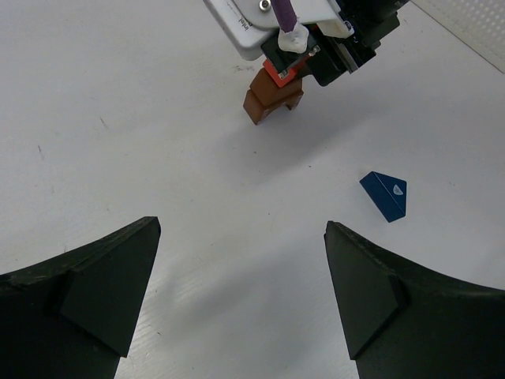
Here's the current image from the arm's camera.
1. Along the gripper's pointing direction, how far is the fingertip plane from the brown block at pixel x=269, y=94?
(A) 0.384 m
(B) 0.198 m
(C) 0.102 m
B
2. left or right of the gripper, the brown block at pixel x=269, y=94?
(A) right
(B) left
A
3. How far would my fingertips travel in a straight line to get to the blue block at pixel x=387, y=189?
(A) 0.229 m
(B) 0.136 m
A
